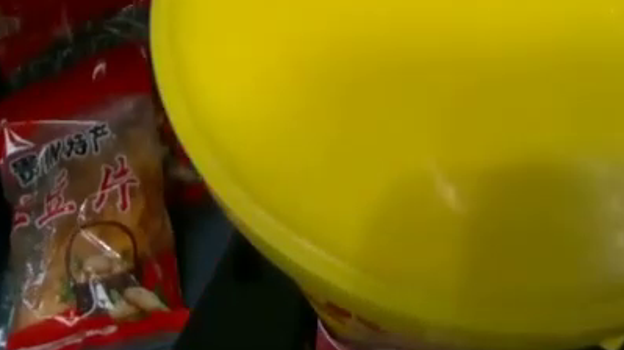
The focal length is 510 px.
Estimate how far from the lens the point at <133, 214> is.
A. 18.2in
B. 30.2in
A.
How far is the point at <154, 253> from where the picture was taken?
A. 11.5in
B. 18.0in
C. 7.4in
B.
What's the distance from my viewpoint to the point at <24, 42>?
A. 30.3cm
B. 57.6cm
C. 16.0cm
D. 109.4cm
B.
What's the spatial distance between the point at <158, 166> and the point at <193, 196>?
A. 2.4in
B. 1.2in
A.
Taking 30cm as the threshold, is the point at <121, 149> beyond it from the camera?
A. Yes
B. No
A.
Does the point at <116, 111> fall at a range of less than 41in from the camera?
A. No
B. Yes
B.
